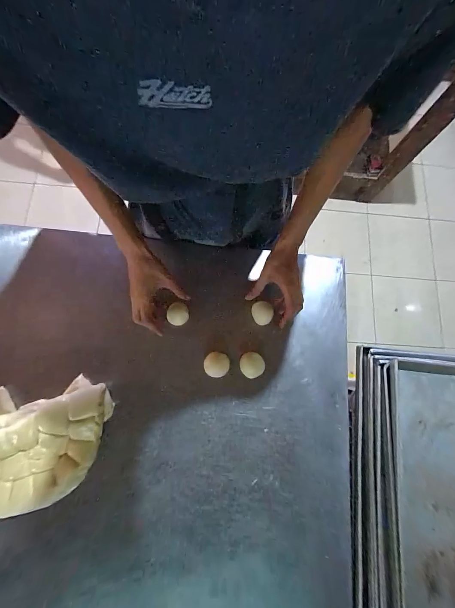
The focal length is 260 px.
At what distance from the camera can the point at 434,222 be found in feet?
5.289

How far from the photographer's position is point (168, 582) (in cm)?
45.1

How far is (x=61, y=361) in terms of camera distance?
21.83 inches

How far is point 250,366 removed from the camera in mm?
503

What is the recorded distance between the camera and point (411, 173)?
1.604 meters

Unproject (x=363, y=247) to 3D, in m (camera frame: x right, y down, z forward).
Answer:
(0.797, -0.333, 1.503)

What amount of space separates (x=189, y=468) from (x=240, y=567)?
17.8 cm

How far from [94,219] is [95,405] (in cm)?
131.8

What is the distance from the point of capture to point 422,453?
18.08 inches

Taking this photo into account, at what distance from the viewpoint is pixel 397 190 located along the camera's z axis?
1.666m

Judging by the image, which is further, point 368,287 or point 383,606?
point 368,287

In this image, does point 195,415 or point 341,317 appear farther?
point 341,317

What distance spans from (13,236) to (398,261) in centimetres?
197.5

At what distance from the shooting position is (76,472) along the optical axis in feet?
1.474

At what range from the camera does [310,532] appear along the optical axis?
46.2 centimetres

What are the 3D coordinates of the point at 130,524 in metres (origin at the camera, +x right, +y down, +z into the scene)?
(-0.174, 0.395, 0.462)

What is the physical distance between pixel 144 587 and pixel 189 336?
0.440 metres

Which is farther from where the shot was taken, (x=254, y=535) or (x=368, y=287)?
(x=368, y=287)

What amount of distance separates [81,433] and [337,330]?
0.530 metres

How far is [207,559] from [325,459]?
274 mm

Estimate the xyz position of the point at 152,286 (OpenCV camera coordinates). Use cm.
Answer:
(-13.7, -3.3, 47.2)
